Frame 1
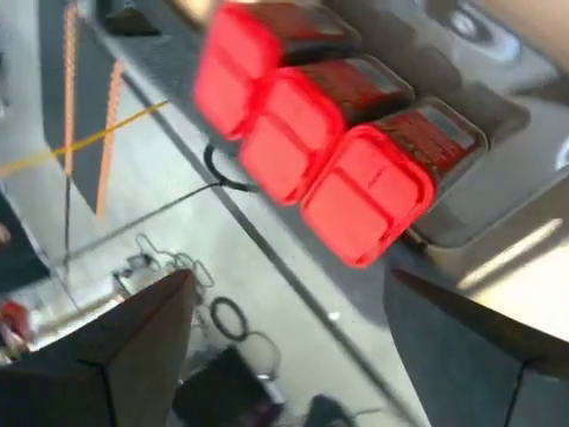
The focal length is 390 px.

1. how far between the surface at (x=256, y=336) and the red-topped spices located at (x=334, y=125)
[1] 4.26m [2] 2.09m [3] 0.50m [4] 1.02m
2
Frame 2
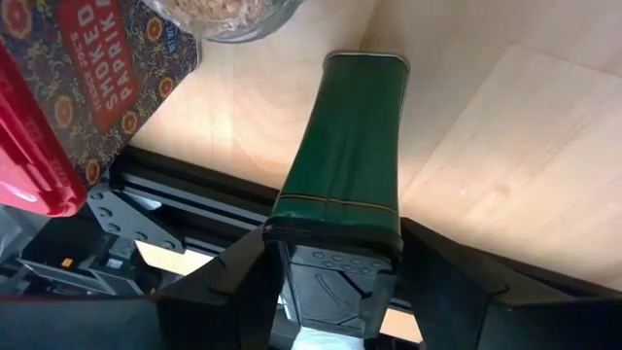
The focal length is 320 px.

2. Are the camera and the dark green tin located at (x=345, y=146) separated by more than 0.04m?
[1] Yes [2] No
1
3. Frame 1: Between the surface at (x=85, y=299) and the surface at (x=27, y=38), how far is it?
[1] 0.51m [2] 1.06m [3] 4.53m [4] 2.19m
4
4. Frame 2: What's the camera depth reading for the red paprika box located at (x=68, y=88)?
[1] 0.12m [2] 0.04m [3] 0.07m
3
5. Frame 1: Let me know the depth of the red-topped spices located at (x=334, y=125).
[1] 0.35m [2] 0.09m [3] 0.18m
3
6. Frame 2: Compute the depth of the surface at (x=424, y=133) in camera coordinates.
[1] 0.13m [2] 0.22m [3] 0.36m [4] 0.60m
1
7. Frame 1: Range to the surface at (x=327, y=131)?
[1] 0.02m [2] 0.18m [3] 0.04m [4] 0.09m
2
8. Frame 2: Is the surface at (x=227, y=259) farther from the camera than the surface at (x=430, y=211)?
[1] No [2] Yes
1
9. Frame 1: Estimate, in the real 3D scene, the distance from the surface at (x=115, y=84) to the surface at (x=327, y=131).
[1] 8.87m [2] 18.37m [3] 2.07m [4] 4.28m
3
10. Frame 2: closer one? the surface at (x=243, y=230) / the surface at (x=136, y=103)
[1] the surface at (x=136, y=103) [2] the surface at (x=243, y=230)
1
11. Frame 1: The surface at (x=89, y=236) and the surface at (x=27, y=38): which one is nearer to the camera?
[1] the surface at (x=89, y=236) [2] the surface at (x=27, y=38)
2
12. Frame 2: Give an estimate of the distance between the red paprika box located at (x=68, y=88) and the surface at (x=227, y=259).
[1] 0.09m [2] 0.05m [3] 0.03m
2
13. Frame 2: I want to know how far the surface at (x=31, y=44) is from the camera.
0.06m.
